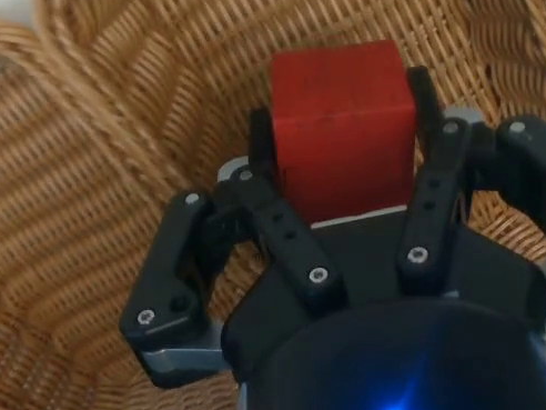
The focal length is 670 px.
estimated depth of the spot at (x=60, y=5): 10.5 inches
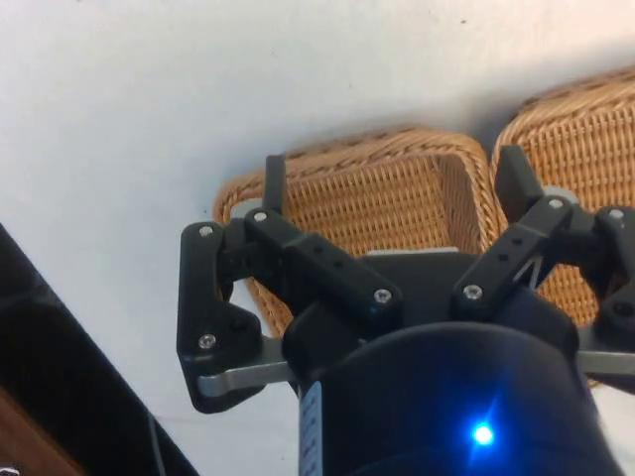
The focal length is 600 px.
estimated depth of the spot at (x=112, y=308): 23.7 inches
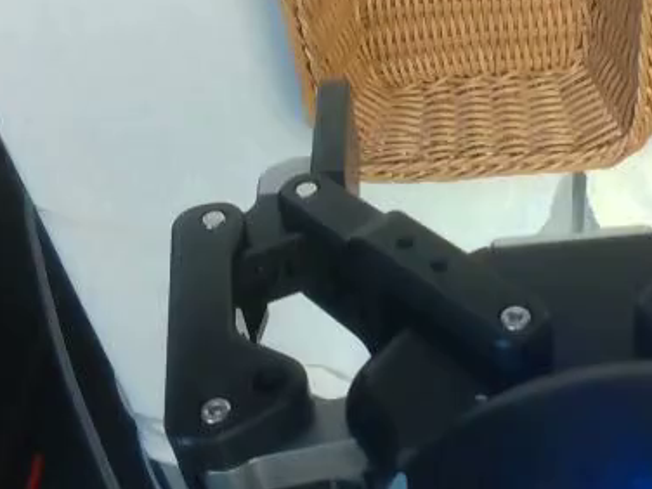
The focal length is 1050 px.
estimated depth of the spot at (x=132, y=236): 30.7 inches
